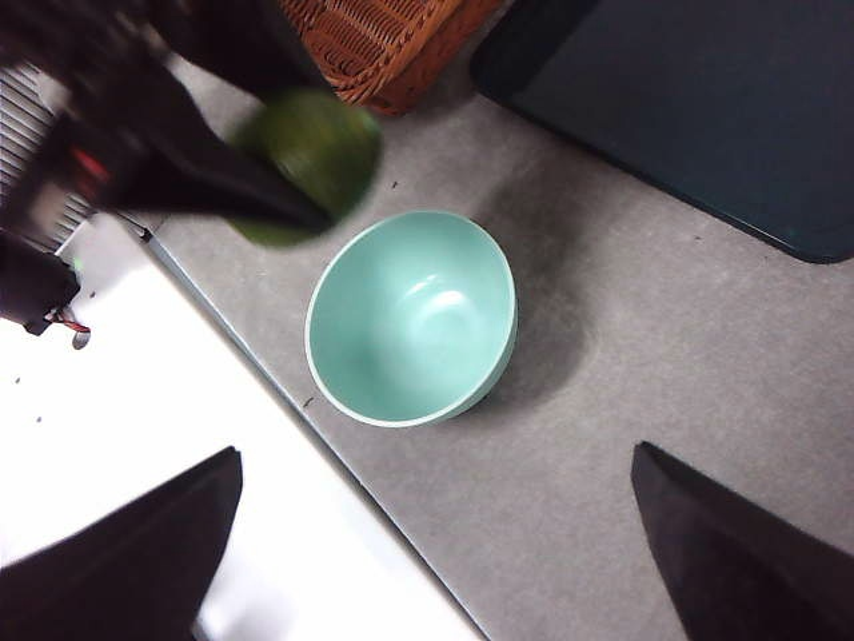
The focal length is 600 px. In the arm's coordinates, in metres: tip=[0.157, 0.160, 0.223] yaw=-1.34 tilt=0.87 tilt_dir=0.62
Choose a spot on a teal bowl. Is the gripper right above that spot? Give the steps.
Teal bowl: at (410, 323)
Spot straight below the gripper: (607, 537)
Gap right in the picture ≈ -0.102 m
Gap up in the picture ≈ 0.124 m
Picture right, in the arm's axes = (cos(yaw), sin(yaw)) = (cos(-1.34), sin(-1.34)) = (0.229, -0.973)
Picture up, in the arm's axes = (-sin(yaw), cos(yaw)) = (0.973, 0.229)
Move = gap right × picture right + gap up × picture up = -0.102 × (0.229, -0.973) + 0.124 × (0.973, 0.229) = (0.097, 0.128) m
Goal = tip + move = (0.157, 0.160) + (0.097, 0.128) = (0.254, 0.288) m
Length of the move = √(0.097² + 0.128²) = 0.161 m
Lined up (within 0.02 m)? 0.161 ≥ 0.02, so no
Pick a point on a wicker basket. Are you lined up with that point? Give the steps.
Wicker basket: at (368, 30)
Spot straight below the gripper: (607, 537)
Gap right in the picture ≈ -0.134 m
Gap up in the picture ≈ 0.364 m
Picture right, in the arm's axes = (cos(yaw), sin(yaw)) = (cos(-1.34), sin(-1.34)) = (0.229, -0.973)
Picture up, in the arm's axes = (-sin(yaw), cos(yaw)) = (0.973, 0.229)
Move = gap right × picture right + gap up × picture up = -0.134 × (0.229, -0.973) + 0.364 × (0.973, 0.229) = (0.323, 0.214) m
Goal = tip + move = (0.157, 0.160) + (0.323, 0.214) = (0.480, 0.374) m
Length of the move = √(0.323² + 0.214²) = 0.387 m
Lined up (within 0.02 m)? 0.387 ≥ 0.02, so no
